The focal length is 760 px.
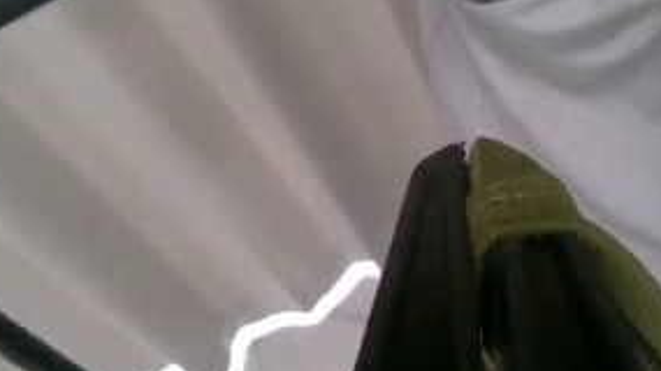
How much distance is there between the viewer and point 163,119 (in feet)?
3.749

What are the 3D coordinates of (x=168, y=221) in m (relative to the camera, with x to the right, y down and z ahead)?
(-0.265, 0.060, 1.280)

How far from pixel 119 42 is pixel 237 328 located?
0.681 meters

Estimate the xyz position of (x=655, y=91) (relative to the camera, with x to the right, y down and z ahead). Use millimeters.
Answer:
(233, -67, 518)

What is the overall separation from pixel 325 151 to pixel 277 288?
1.119 feet

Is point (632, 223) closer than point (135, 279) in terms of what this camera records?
Yes

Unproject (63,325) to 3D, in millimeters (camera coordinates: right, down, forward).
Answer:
(-459, 245, 1355)

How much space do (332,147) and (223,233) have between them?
246 mm

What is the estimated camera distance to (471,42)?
0.543 meters

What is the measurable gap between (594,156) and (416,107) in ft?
2.263

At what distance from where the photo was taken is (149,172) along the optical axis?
1.202 meters

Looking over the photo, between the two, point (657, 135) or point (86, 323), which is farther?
point (86, 323)

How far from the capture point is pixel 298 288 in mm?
1493

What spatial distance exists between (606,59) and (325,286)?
1.070 meters

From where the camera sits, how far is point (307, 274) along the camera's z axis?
1.471 meters

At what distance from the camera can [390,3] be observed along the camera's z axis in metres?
1.113

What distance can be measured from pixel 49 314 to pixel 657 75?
112.2cm

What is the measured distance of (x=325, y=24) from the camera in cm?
111.0

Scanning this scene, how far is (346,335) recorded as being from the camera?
1495mm

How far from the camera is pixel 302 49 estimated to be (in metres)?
1.127
